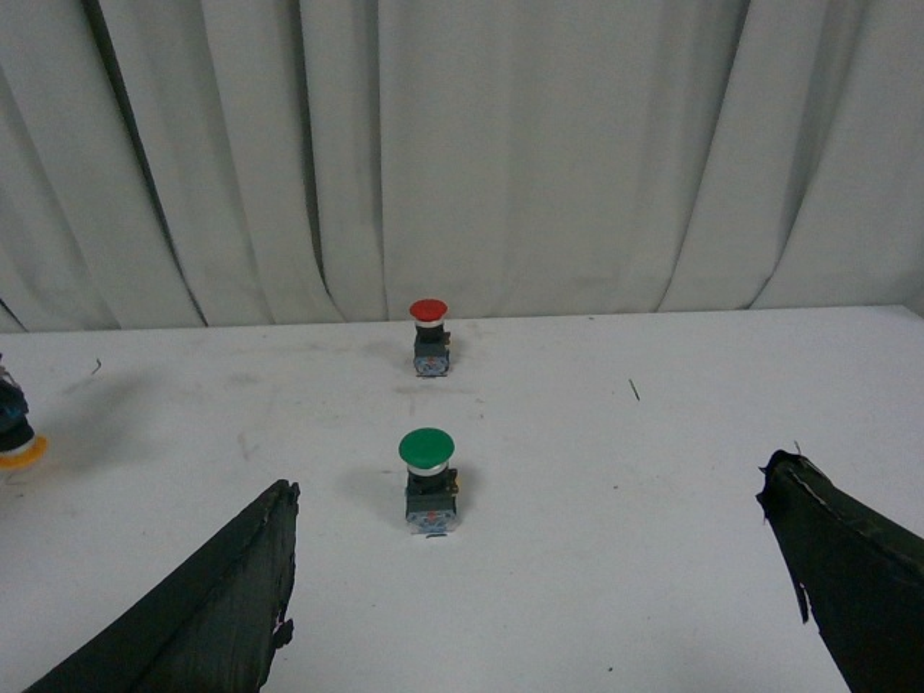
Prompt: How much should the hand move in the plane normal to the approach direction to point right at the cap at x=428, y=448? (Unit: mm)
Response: Left: 32 mm and down: 180 mm

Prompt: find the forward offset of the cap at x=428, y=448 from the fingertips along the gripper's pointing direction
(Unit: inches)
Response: About 9 in

